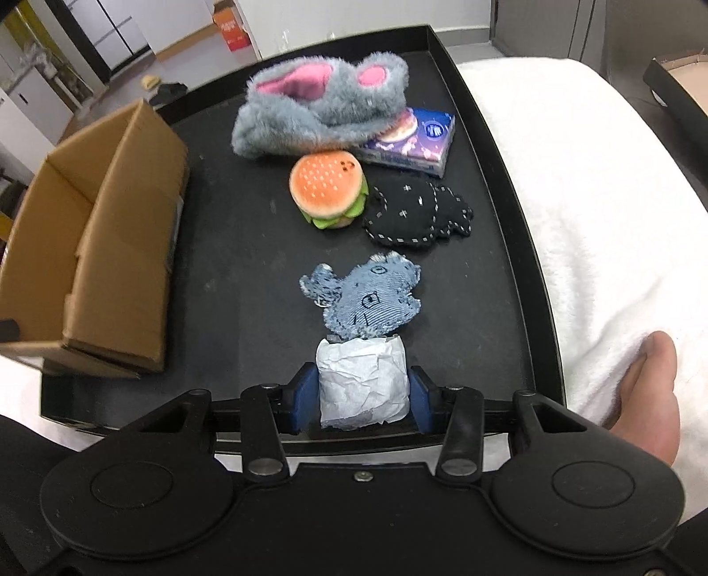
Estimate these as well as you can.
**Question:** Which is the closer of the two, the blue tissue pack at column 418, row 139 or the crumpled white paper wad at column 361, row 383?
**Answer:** The crumpled white paper wad sits closer.

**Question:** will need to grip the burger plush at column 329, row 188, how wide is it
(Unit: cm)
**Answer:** Around 4.6 centimeters across.

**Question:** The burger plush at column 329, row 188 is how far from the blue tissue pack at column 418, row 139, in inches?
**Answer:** About 2.8 inches apart.

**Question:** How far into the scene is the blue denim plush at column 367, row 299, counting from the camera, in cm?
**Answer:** Somewhere near 17.5 centimeters.

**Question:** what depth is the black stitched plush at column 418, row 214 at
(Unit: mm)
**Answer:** Its depth is about 196 millimeters.

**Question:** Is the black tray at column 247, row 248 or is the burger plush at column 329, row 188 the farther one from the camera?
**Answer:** The black tray, I'd say.

